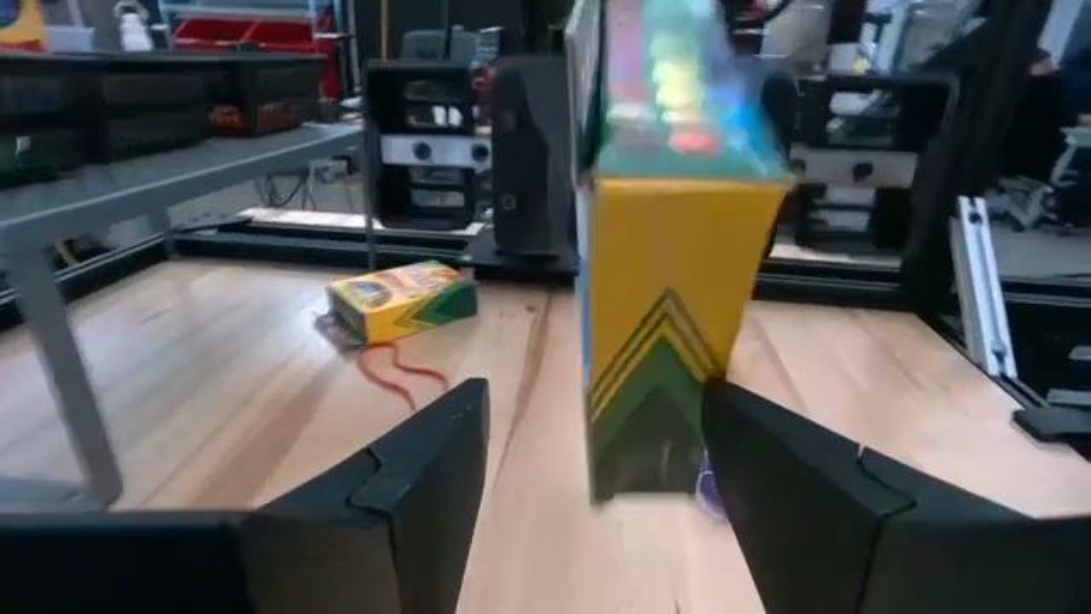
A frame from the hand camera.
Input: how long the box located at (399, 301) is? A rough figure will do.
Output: The estimated length of the box located at (399, 301) is 4 in.
